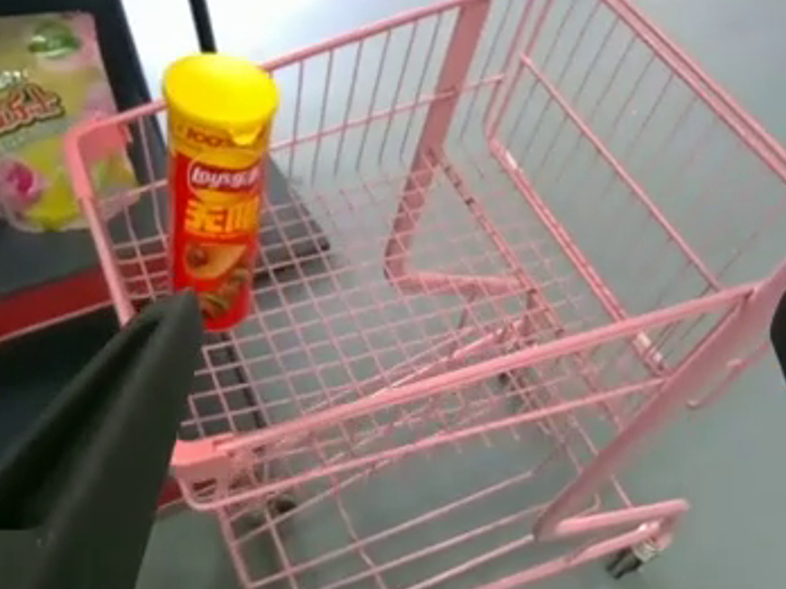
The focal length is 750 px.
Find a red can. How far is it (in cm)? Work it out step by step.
Position in the image: (215, 190)
Opposite edges: (170, 192), (263, 192)
Size in pixels = 263 - 170 = 93 px
Real size ≈ 6.0 cm
Distance from the camera = focal length * real size / size in pixels = 750 * 6.0 / 93 = 48.4 cm
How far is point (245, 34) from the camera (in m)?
1.81
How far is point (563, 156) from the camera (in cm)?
163.2
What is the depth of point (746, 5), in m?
1.98
